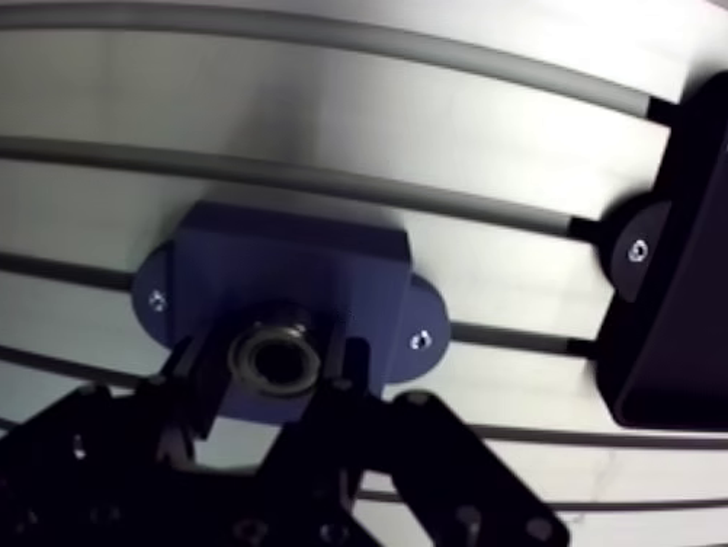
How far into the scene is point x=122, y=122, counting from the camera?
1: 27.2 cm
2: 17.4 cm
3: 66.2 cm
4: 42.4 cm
2
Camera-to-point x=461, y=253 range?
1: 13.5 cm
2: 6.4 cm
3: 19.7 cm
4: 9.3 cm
3
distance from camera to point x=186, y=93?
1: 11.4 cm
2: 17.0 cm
2
